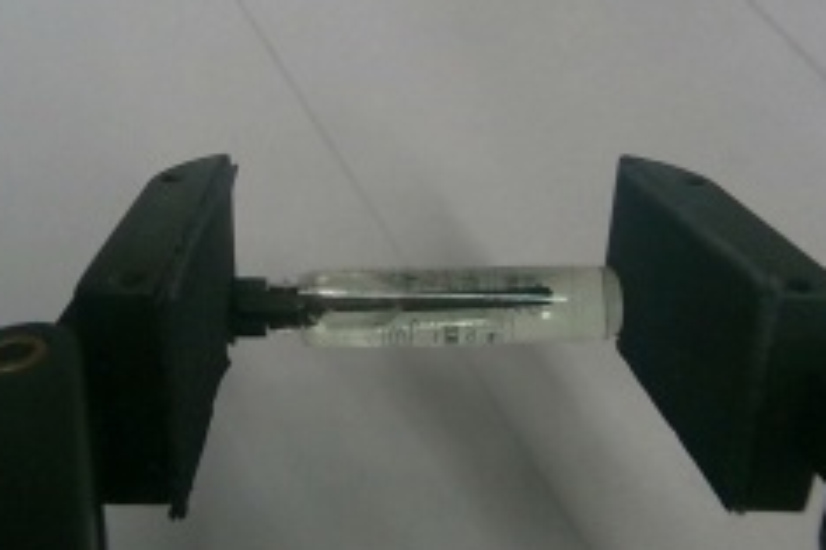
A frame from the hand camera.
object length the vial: 35 mm
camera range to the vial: 83 mm
